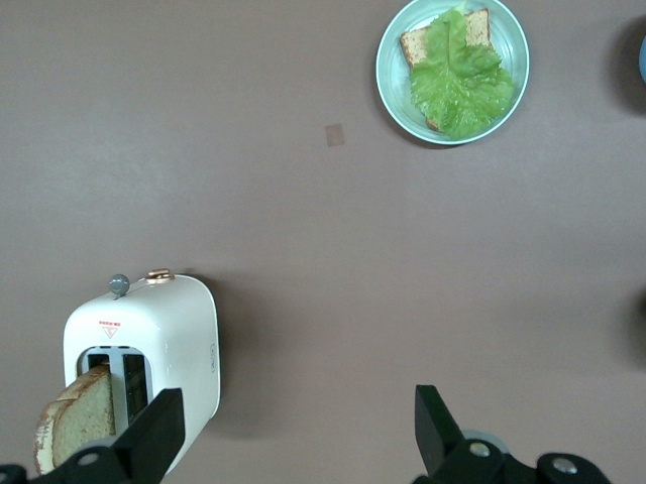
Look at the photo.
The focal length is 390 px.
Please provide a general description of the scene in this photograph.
The photograph shows a plain greyish surface with a white toaster on the left and a pale green dish of food near the top. Bread is visible at the toaster, and the dish holds bread with a leafy green. Black gripper fingers extend into view from the bottom edge.

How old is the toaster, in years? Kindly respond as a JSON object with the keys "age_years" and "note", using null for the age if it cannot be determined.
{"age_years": null, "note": "The age of the toaster cannot be determined from the photograph."}

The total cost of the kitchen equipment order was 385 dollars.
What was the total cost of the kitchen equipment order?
The total cost of the kitchen equipment order was 385 dollars.

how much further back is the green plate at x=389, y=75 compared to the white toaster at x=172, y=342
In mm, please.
75

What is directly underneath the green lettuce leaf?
A piece of bread is underneath the lettuce leaf.

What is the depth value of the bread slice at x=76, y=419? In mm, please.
386

